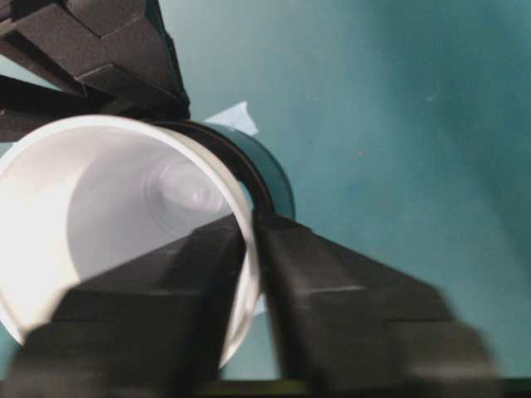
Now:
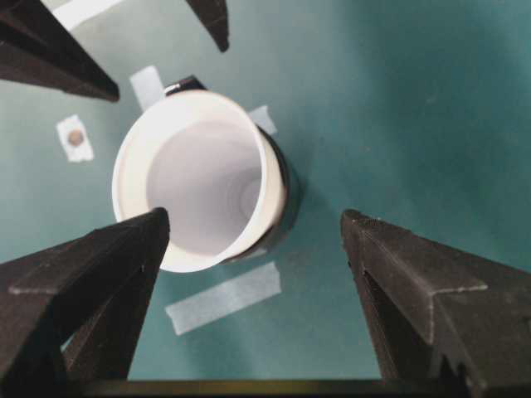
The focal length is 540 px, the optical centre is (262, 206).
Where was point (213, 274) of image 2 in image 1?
hidden
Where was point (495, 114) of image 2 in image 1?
[503, 113]
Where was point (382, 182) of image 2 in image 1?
[374, 189]
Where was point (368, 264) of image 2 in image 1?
on the gripper
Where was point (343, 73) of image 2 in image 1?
[331, 63]
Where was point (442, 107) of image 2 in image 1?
[444, 104]
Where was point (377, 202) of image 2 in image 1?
[369, 212]
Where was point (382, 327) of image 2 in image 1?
on the gripper
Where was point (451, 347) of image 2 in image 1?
on the gripper
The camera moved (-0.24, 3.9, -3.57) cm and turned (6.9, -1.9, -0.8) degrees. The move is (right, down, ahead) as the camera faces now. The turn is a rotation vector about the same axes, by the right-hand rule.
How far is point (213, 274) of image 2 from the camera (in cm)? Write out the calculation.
Same point in image 1: hidden, so can't triangulate
Estimated depth ≈ 31.6 cm
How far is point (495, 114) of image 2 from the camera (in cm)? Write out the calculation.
Same point in image 1: (503, 113)
Lens distortion: small
Corrected for the turn = (503, 113) rotated by (-6.9, 1.9, 0.8) degrees = (522, 181)
Shift in y = 181 - 114 = 67 px
Pixels from centre = 181 - 206 = -25 px
Depth = (focal length × move down - pixels from centre × move ahead) / shift = (540 × 3.9 - (-25) × (-3.57)) / 67 = (2106 - 89.25) / 67 = 2016.75 / 67 = 30.1 cm
